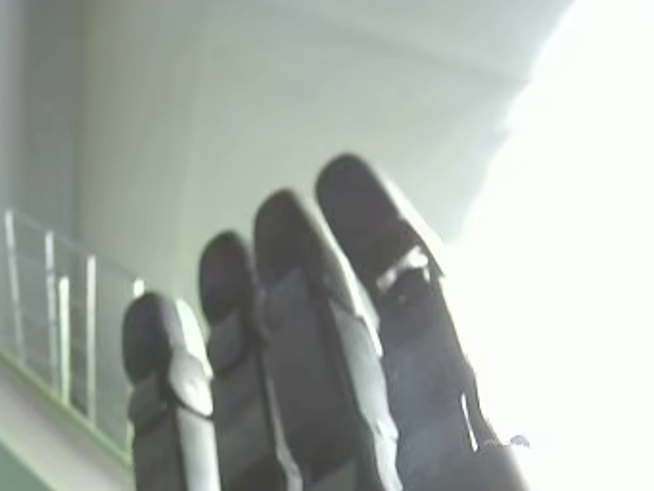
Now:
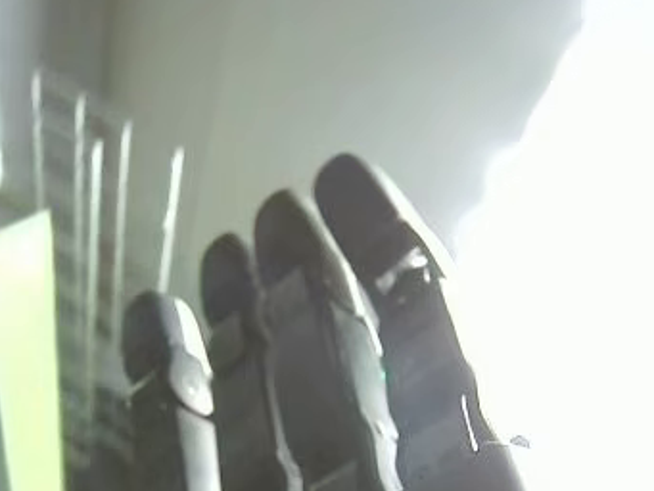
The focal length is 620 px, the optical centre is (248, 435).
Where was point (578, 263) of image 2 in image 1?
[529, 342]
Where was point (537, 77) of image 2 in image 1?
[472, 182]
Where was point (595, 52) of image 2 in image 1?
[522, 158]
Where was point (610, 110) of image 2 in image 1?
[542, 207]
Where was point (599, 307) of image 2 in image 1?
[555, 381]
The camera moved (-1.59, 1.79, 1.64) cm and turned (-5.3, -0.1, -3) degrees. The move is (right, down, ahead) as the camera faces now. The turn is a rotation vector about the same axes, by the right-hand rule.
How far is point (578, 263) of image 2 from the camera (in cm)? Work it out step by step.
Same point in image 1: (529, 342)
Lens distortion: small
Corrected for the turn = (529, 342) rotated by (5.3, 0.1, 3) degrees = (541, 298)
Parallax in x = 541 - 578 = -37 px
Pixels from centre = 541 - 248 = 293 px
Depth = (focal length × move right - pixels from centre × move ahead) / parallax = (620 × (-1.59) - 293 × 1.64) / (-37) = (-985.8 - 480.52) / (-37) = -1466.32 / (-37) = 39.6 cm
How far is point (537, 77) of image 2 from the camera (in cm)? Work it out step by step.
Same point in image 1: (472, 182)
Lens distortion: small
Corrected for the turn = (472, 182) rotated by (5.3, 0.1, 3) degrees = (498, 125)
Parallax in y = 125 - 77 = 48 px
Pixels from centre = 125 - 435 = -310 px
Depth = (focal length × move down - pixels from centre × move ahead) / parallax = (620 × 1.79 - (-310) × 1.64) / 48 = (1109.8 - (-508.4)) / 48 = 1618.2 / 48 = 33.7 cm
